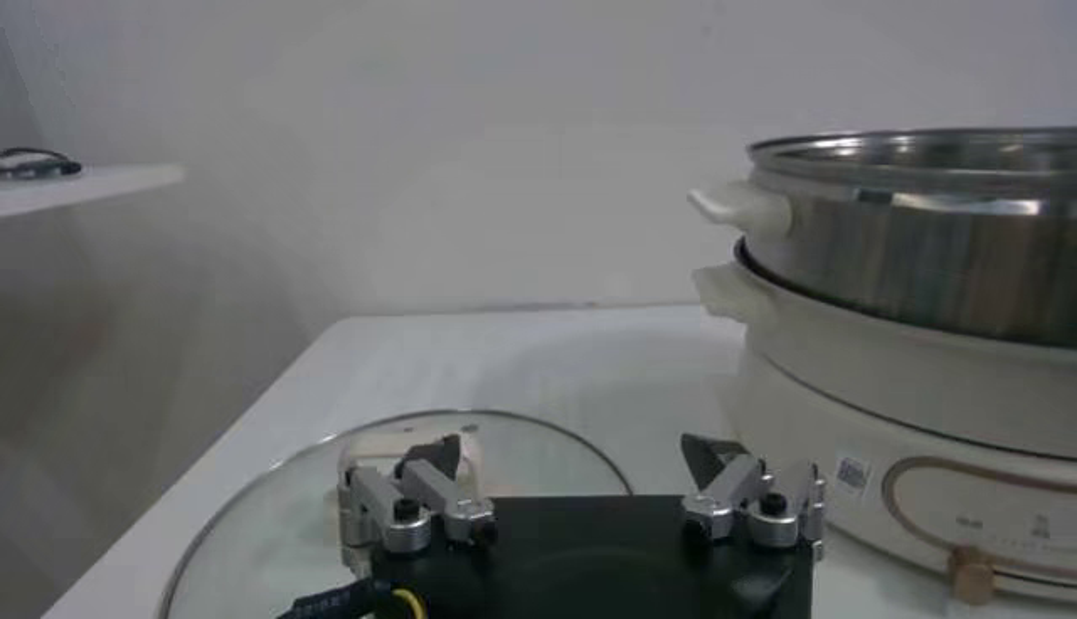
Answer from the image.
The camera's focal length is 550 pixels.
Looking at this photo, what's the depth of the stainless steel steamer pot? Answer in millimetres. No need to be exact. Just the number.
241
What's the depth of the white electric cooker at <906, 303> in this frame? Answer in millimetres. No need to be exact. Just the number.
266
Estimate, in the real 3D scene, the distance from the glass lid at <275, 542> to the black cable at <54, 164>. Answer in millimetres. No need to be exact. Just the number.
434
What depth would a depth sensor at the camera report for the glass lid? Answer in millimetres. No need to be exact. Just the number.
348
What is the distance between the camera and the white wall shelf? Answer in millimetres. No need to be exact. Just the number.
475
